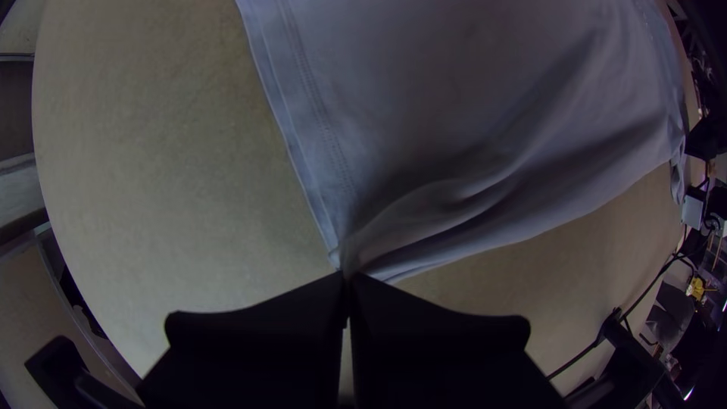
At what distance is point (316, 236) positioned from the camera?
147 mm

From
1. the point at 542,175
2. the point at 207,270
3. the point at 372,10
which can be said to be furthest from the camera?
the point at 207,270

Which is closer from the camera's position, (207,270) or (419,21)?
(419,21)

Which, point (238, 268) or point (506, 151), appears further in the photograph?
point (238, 268)

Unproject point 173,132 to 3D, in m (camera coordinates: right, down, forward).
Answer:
(-0.106, -0.046, 0.129)

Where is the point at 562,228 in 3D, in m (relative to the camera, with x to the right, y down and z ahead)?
(0.161, 0.016, 0.147)

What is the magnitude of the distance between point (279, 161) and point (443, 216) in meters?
0.093

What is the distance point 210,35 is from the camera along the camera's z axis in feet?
0.374

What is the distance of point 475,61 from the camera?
0.382 ft

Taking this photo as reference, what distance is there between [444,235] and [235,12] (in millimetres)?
180

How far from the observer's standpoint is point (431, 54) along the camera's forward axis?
0.118 metres

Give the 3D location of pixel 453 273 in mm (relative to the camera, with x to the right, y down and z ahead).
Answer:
(68, 42, 154)

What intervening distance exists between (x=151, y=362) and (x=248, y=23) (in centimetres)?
32.4

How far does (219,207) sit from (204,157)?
31mm

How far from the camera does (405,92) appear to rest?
125mm

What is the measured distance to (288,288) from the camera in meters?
0.156

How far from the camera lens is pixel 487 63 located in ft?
0.381

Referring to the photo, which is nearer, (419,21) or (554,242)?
(419,21)

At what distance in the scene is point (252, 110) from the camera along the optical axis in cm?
12.7

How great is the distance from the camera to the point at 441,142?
0.131m

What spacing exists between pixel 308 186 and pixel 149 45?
152 millimetres

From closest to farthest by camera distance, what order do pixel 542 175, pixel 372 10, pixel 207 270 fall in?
1. pixel 372 10
2. pixel 542 175
3. pixel 207 270

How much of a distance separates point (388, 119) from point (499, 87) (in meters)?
0.071
